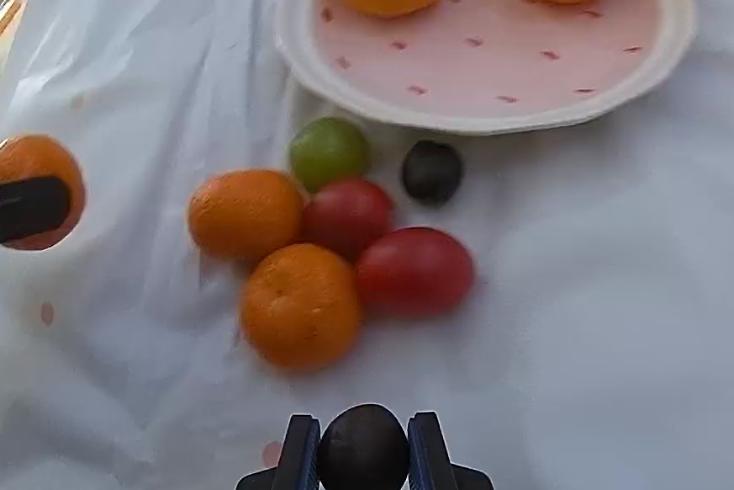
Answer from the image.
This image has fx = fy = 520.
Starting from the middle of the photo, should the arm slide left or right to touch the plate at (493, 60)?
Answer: right
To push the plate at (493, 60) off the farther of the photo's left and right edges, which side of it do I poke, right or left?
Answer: right
